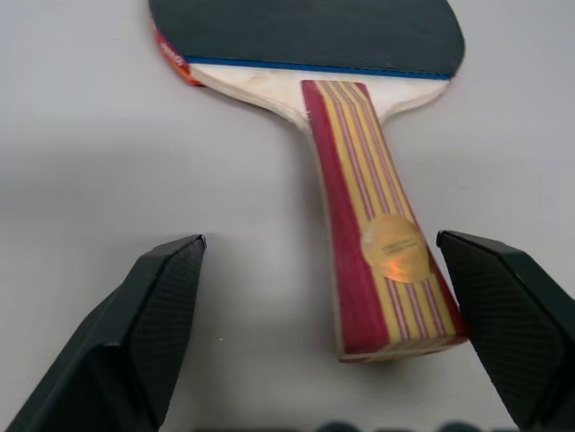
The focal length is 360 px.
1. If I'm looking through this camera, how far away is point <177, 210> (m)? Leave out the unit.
0.108
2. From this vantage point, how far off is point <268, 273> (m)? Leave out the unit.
0.105
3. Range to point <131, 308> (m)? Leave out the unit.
0.063
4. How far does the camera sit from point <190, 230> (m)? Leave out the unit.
0.106
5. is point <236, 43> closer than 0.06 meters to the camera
no
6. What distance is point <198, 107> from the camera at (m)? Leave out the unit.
0.131
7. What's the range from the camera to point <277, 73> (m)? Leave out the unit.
0.133
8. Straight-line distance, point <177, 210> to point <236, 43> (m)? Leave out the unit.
0.071
